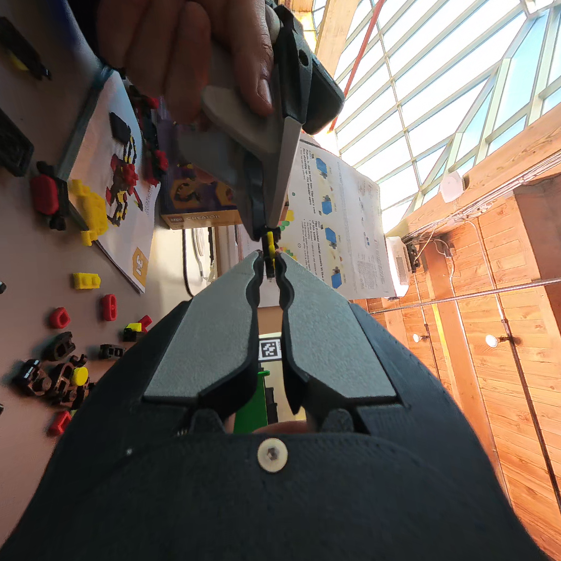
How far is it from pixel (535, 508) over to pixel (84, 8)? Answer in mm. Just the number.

4417

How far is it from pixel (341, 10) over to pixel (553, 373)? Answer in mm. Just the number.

6207

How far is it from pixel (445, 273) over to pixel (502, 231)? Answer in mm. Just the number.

827

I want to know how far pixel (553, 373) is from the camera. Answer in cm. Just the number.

240.9

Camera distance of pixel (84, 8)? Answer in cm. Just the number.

12.7

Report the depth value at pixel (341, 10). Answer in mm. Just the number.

4599

